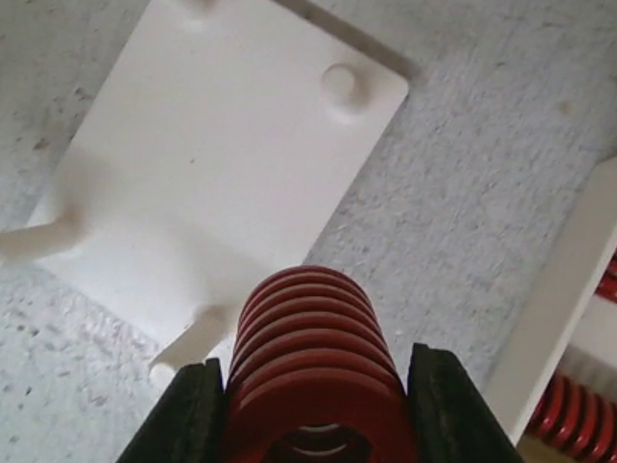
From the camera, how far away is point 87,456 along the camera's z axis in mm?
300

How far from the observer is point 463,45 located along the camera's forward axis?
258 mm

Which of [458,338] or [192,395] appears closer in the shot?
[192,395]

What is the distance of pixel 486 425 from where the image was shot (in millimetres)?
69

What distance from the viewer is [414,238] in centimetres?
27.1

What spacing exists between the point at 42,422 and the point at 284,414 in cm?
26.0

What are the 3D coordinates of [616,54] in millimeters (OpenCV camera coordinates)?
(133, -76, 252)

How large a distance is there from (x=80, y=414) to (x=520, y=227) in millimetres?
226

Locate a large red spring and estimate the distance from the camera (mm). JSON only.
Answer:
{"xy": [310, 406], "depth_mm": 85}

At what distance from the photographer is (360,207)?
0.272 m

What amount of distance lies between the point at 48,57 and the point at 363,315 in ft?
0.776

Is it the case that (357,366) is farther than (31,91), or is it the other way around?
(31,91)

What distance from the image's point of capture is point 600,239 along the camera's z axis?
8.11 inches

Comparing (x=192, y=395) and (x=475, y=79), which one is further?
(x=475, y=79)

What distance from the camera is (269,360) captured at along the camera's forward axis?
0.308 ft

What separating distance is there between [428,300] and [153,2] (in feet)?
0.605

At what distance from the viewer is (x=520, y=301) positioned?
0.270 m

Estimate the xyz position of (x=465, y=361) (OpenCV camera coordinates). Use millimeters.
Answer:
(70, 58, 275)

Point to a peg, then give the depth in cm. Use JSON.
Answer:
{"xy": [188, 344], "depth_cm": 24.7}
